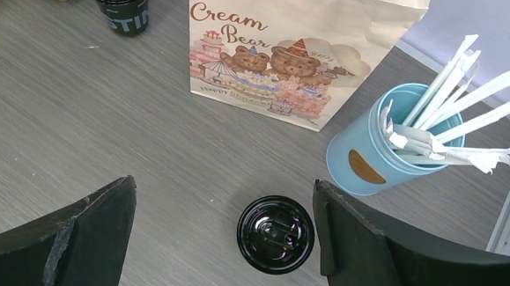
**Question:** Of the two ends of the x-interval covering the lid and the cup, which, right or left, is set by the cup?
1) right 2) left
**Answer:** 1)

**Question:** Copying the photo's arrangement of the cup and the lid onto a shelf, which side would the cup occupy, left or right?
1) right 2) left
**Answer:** 1)

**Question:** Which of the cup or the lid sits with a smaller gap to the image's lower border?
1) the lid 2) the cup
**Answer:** 1)

